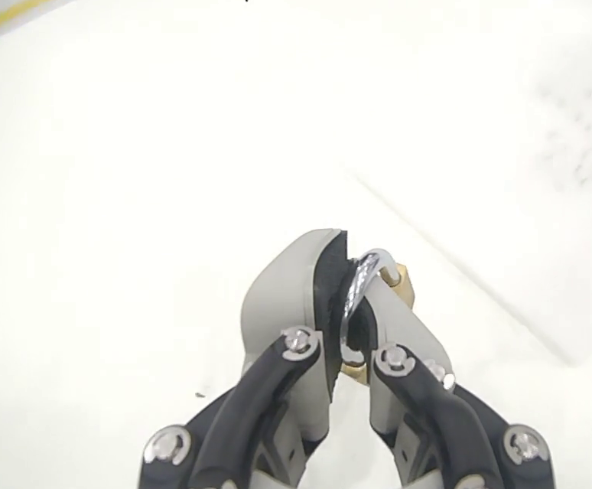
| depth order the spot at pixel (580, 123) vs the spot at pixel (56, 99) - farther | the spot at pixel (56, 99) |
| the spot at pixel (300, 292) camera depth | 99mm |
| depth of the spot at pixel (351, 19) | 296mm |
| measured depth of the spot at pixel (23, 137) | 267mm |
